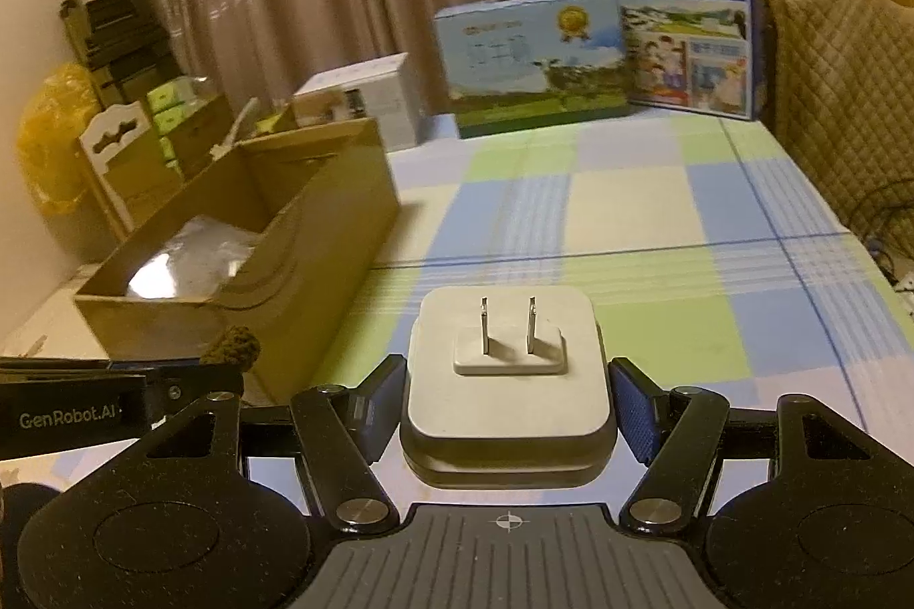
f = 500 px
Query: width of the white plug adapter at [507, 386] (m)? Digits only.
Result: 0.048
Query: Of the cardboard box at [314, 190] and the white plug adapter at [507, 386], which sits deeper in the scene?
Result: cardboard box
